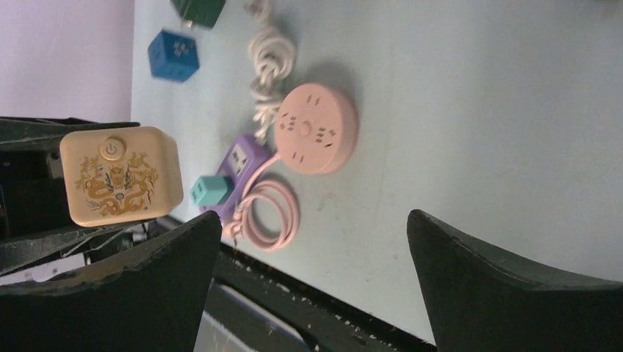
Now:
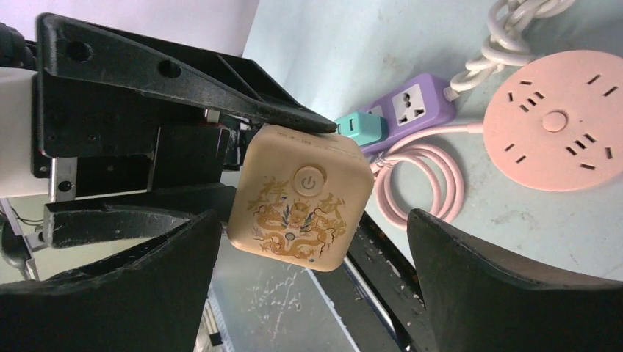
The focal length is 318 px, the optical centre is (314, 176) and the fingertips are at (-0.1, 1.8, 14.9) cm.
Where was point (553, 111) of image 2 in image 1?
[302, 123]
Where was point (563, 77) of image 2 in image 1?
[297, 103]
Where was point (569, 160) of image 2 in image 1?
[320, 146]
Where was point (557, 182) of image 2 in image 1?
[322, 162]
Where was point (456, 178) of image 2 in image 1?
[286, 193]
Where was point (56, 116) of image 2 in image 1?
out of view
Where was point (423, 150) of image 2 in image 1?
[261, 186]
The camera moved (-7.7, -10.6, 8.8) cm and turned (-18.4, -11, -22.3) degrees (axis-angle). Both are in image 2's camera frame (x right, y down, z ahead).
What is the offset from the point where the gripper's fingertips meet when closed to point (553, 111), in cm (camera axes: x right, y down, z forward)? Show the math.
In image 1: (302, 123)
Lens distortion: small
Without the rotation = (302, 123) rotated by (18.4, 11, 22.3) degrees = (410, 20)
Disparity in x = 410 - 553 = -143 px
Pixels from centre = 410 - 314 = 96 px
Depth = (focal length * move right - pixels from centre * move ahead) / disparity = (318 * (-7.7) - 96 * 8.8) / (-143) = (-2448.6 - 844.8) / (-143) = -3293.4 / (-143) = 23.0 cm
Right of the camera ≈ 17.6 cm
Down from the camera ≈ -4.8 cm
From the fingertips = (right, down, depth) - fingertips = (17.6, -4.8, 23.0) - (-0.1, 1.8, 14.9) = (17.7, -6.6, 8.1) cm
Would closing now pinch that exact spot? no
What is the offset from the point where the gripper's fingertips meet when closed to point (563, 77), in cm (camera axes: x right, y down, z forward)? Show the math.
In image 1: (297, 103)
Lens distortion: small
Without the rotation = (297, 103) rotated by (18.4, 11, 22.3) degrees = (415, -6)
Disparity in x = 415 - 563 = -148 px
Pixels from centre = 415 - 314 = 101 px
Depth = (focal length * move right - pixels from centre * move ahead) / disparity = (318 * (-7.7) - 101 * 8.8) / (-148) = (-2448.6 - 888.8) / (-148) = -3337.4 / (-148) = 22.6 cm
Right of the camera ≈ 18.0 cm
Down from the camera ≈ -7.2 cm
From the fingertips = (right, down, depth) - fingertips = (18.0, -7.2, 22.6) - (-0.1, 1.8, 14.9) = (18.1, -9.0, 7.7) cm
Would closing now pinch that exact spot? no
